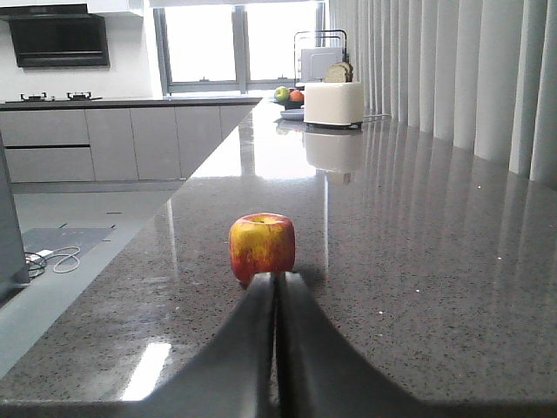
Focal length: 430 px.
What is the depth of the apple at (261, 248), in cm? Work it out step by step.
Real size ≈ 6.5 cm
Edges: (230, 254), (294, 243)
Size in pixels = sqrt((294 - 230)^2 + (254 - 243)^2) = 65 px
Depth = focal length * real size / size in pixels = 430 * 6.5 / 65 = 43.0 cm
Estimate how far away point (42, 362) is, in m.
0.323
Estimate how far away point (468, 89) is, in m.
1.147
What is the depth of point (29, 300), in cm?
228.5
